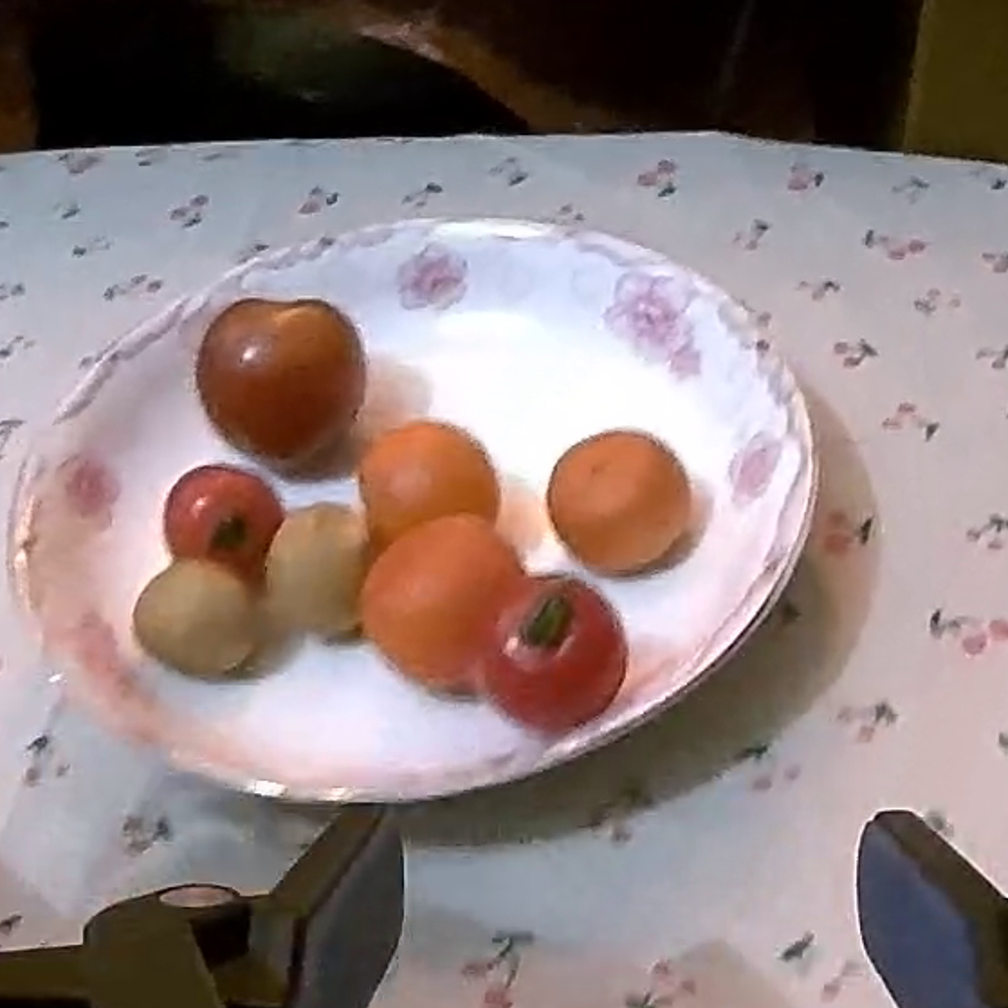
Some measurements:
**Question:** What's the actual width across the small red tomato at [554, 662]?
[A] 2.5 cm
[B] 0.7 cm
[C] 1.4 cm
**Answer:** [A]

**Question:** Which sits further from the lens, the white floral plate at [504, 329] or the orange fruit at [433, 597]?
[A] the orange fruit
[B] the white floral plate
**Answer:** [B]

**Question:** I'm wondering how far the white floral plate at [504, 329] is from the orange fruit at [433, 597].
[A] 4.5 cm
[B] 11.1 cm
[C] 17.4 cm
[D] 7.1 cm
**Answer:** [B]

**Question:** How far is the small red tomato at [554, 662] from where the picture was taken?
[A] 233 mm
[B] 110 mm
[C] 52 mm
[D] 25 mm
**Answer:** [A]

